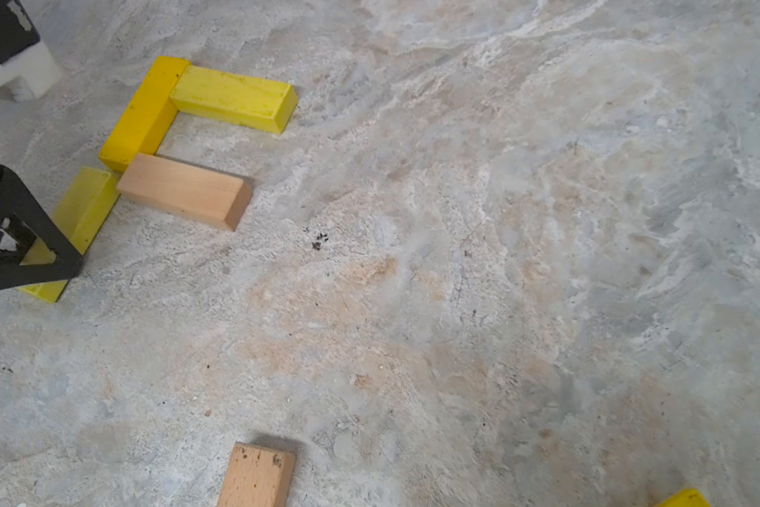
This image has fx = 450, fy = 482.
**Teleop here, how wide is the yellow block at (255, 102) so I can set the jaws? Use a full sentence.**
The yellow block at (255, 102) measures 3.2 centimetres across.

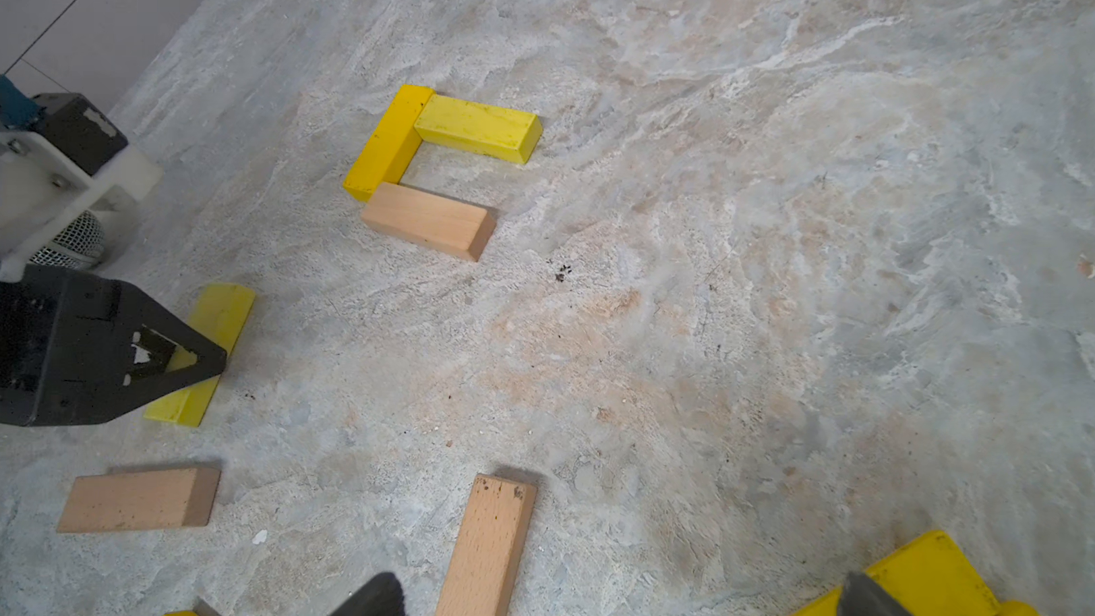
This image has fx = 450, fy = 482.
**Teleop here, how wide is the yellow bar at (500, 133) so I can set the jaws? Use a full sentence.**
The yellow bar at (500, 133) measures 3.3 centimetres across.

